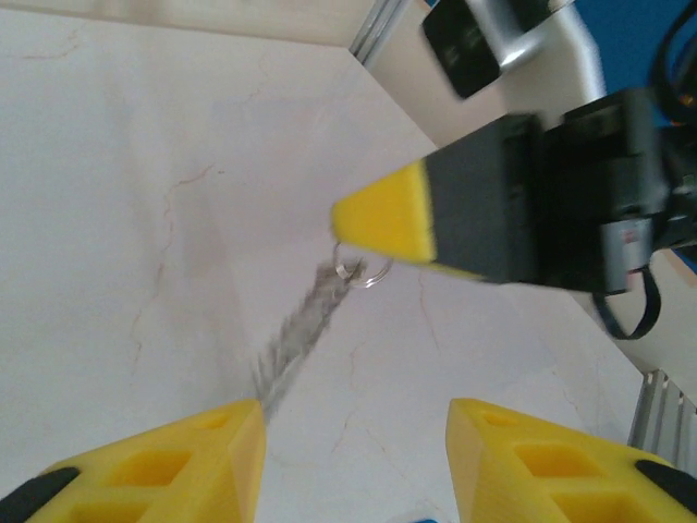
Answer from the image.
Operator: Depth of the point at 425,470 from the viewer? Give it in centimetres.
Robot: approx. 33.0cm
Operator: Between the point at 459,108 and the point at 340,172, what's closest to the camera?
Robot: the point at 340,172
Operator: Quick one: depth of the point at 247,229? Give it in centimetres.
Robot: approx. 38.4cm
